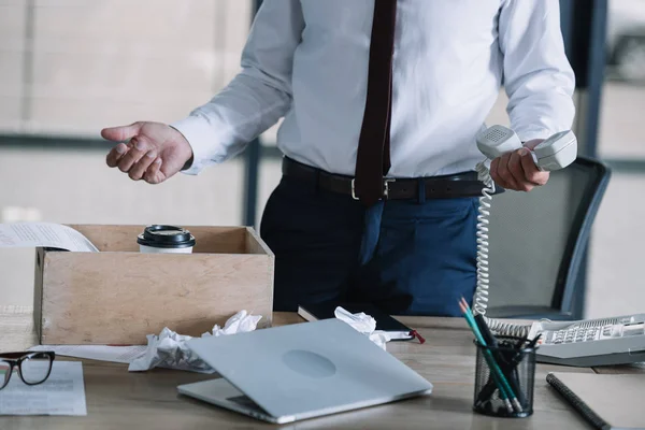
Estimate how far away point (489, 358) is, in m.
2.746
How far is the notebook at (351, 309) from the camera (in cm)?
319.8
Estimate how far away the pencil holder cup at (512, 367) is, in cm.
274.8
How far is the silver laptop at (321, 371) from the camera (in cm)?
277.8
